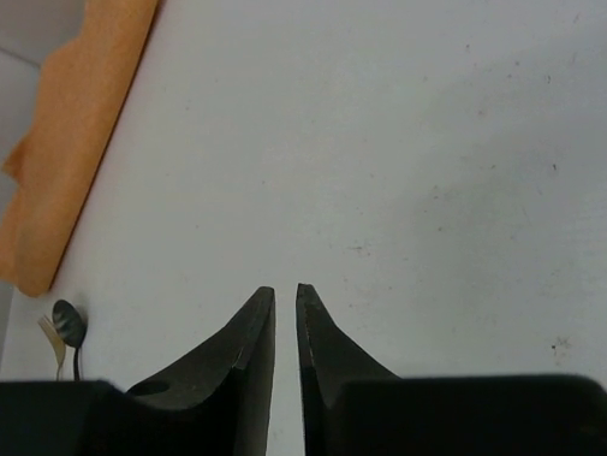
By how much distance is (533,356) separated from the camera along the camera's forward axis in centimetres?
20.2

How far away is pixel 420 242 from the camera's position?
251 mm

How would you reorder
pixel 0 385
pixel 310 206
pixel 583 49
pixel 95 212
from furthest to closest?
1. pixel 95 212
2. pixel 310 206
3. pixel 583 49
4. pixel 0 385

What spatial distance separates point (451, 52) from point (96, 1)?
0.476m

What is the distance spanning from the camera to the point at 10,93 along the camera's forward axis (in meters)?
0.788

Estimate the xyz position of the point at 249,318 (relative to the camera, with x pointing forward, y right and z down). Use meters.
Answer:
(0.114, -0.013, 0.022)

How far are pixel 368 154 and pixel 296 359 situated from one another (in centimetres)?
13.2

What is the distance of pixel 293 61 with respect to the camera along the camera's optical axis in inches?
13.83

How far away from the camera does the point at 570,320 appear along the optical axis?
0.196 metres

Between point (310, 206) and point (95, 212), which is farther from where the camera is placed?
point (95, 212)

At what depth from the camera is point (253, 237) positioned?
0.342 meters

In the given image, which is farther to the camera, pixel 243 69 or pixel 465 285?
pixel 243 69

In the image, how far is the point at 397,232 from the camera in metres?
0.262

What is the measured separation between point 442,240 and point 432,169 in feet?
0.131

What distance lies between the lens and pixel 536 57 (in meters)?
0.230

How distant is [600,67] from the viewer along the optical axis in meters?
0.209

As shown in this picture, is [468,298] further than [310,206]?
No

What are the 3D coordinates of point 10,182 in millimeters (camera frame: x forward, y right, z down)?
(768, -478, -74)

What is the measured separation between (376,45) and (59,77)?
531 mm

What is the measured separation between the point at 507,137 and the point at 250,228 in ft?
0.608

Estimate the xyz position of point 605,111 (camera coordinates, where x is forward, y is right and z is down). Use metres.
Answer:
(0.204, 0.130, -0.050)

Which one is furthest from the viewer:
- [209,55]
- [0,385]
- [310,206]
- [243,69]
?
[209,55]
